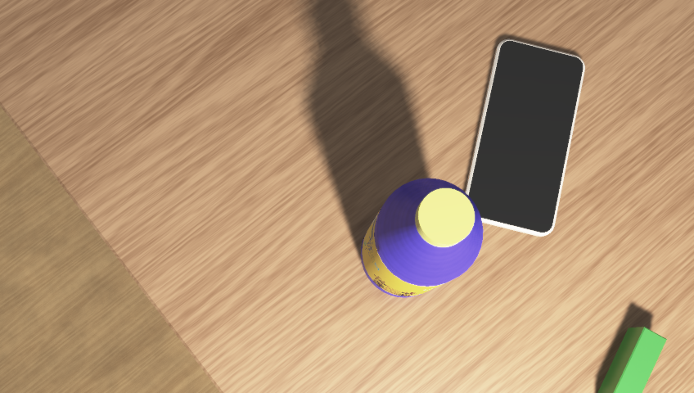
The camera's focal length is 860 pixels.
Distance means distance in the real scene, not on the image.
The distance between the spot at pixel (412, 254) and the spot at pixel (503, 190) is 7 in.
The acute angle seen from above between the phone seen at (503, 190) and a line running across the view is 77°.
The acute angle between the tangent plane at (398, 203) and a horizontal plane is 63°.
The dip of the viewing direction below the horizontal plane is 79°.
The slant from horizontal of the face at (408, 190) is 63°.
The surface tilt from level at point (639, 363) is 0°.
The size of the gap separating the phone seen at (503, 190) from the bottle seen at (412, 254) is 1 in.
